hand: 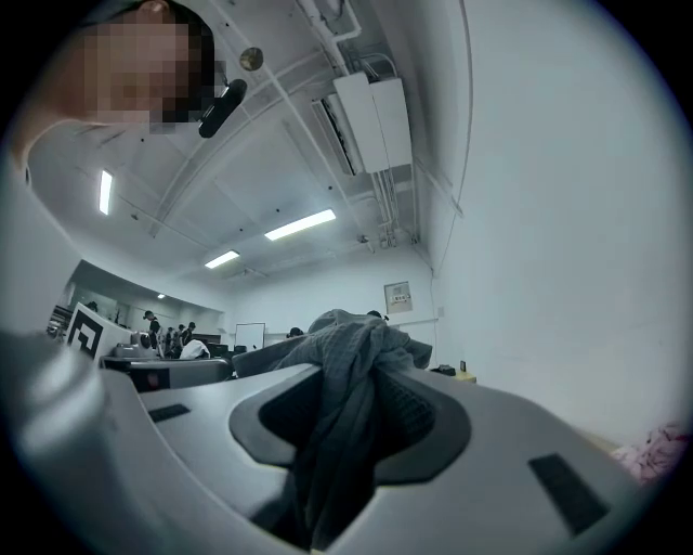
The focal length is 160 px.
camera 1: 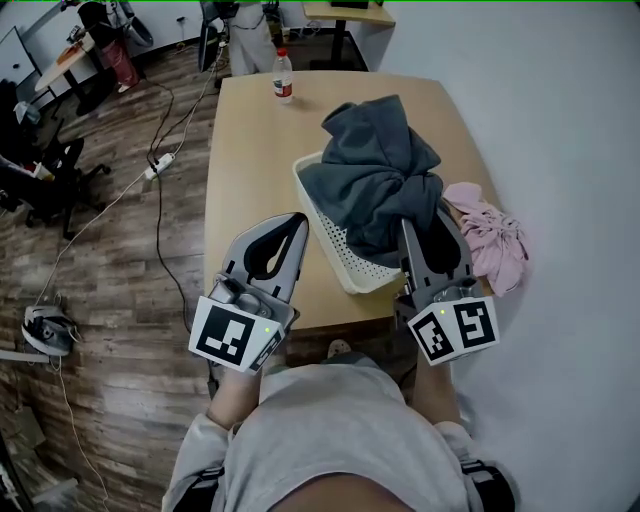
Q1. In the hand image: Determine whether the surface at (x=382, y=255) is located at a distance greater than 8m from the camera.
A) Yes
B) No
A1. B

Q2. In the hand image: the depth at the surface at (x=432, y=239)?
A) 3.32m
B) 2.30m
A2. B

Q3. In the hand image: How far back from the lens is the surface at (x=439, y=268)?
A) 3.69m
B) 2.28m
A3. B

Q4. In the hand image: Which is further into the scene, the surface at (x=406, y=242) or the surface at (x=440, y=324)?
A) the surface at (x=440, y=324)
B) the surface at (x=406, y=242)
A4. B

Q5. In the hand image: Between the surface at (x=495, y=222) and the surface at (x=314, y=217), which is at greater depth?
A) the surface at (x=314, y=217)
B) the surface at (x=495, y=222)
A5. A

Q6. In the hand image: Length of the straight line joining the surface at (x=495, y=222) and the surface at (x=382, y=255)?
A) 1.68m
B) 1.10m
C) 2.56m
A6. C

